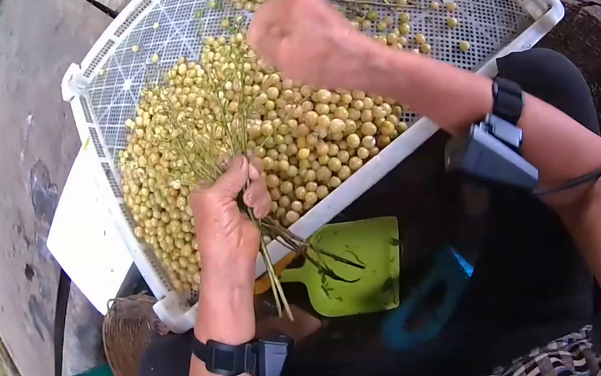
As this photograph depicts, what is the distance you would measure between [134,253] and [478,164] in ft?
1.616

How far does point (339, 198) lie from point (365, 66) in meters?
0.191

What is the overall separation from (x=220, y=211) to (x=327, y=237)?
18.47 inches

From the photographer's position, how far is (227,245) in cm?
26.6

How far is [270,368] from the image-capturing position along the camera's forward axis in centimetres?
26.2

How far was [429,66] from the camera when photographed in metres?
0.180

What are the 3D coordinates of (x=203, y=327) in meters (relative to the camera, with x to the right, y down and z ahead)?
(-0.099, 0.138, 0.263)

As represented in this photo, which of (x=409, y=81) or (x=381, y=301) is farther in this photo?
(x=381, y=301)

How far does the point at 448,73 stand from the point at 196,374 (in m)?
0.359

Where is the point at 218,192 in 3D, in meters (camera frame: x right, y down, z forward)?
(-0.077, 0.004, 0.272)

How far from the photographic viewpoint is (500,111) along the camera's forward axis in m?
0.169

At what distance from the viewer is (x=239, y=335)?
0.866 ft

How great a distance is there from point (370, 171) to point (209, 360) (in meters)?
0.276

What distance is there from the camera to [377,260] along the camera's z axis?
27.21 inches

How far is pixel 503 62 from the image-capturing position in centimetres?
28.4

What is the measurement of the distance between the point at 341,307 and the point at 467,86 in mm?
633

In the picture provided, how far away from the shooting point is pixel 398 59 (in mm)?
185

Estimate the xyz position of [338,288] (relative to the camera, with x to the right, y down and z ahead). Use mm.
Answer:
(89, 252, 711)

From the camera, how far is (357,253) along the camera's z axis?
27.64 inches
